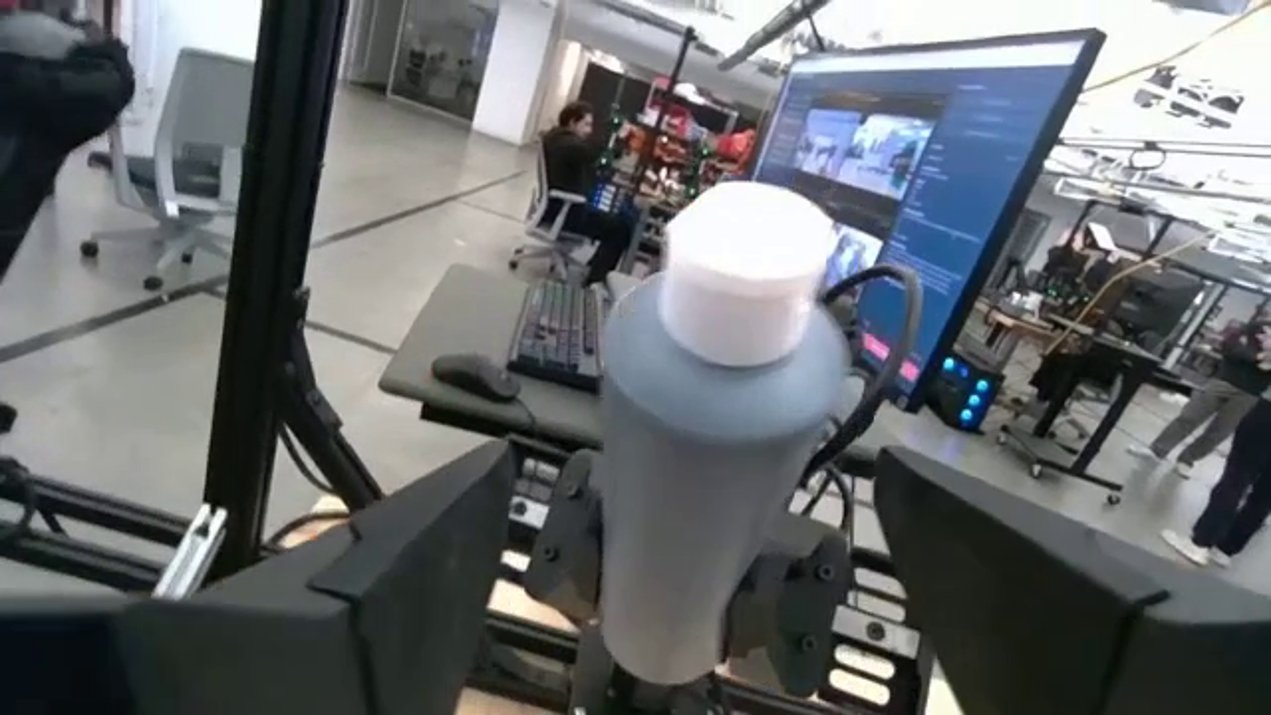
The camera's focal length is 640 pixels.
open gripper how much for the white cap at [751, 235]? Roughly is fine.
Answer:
I'd estimate 3 centimeters.
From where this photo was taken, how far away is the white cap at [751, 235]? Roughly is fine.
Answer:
About 11 centimeters from the camera.
